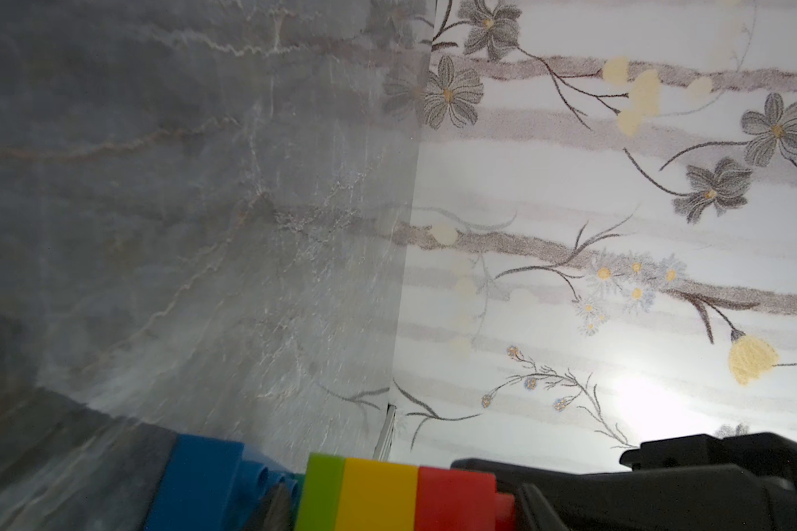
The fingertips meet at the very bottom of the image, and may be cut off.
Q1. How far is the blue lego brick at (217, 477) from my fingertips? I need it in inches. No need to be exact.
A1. 2 inches.

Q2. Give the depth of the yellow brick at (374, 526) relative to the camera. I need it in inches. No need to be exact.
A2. 4 inches.

